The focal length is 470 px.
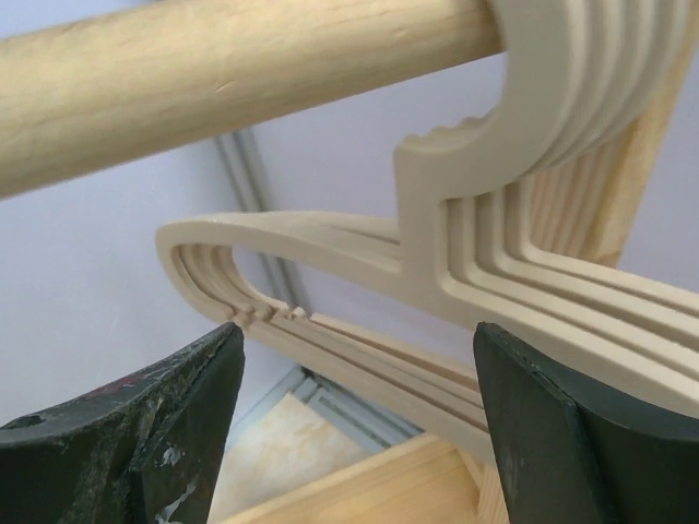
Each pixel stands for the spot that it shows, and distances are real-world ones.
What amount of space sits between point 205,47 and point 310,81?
0.83 inches

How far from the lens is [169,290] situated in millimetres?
543

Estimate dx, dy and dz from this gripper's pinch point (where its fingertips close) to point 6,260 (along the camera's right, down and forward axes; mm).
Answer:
(-299, -23, 269)

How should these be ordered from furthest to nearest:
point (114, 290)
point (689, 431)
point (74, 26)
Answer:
1. point (114, 290)
2. point (74, 26)
3. point (689, 431)

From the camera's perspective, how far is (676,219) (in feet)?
0.781

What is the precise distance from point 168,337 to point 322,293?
19.1cm

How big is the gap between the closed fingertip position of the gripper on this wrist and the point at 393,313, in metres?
0.390

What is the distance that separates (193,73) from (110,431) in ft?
0.214

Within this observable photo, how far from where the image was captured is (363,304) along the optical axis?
56.6 centimetres

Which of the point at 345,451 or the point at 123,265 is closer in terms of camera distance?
the point at 123,265

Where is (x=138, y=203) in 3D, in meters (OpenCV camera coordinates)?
(-0.211, -0.058, 0.483)

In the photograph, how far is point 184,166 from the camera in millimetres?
503

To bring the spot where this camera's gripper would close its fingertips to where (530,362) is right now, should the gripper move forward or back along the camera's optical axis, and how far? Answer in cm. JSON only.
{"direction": "back", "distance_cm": 4.6}

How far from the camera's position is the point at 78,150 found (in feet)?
0.303

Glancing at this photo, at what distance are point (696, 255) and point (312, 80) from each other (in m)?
0.243

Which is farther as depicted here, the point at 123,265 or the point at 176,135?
the point at 123,265

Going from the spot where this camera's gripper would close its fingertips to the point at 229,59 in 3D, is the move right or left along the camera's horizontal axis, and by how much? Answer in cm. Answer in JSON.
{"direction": "left", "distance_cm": 2.7}

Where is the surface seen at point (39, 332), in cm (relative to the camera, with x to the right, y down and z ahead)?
(-29.3, 6.7, 45.9)

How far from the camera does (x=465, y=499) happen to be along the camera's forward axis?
1.780 ft

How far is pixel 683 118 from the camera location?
0.209m

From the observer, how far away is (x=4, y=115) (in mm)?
86

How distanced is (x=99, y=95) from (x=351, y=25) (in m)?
0.050

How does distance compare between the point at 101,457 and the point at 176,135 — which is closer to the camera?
the point at 101,457

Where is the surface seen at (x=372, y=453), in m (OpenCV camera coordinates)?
(0.031, 0.251, 0.614)

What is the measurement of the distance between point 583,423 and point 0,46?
12.2 centimetres

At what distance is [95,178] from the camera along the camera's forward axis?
0.447m

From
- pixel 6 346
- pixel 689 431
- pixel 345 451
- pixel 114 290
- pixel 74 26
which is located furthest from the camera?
pixel 345 451
